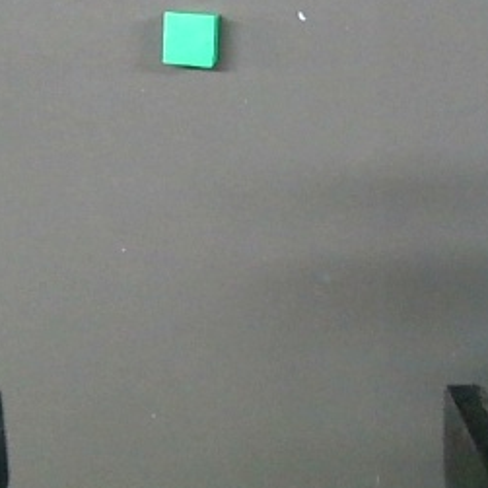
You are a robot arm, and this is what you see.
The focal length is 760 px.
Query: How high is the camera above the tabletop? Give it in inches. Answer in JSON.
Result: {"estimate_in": 22.0}
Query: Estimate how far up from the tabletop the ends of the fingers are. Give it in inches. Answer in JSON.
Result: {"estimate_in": 16.1}
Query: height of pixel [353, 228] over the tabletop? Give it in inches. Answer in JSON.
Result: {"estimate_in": 0.0}
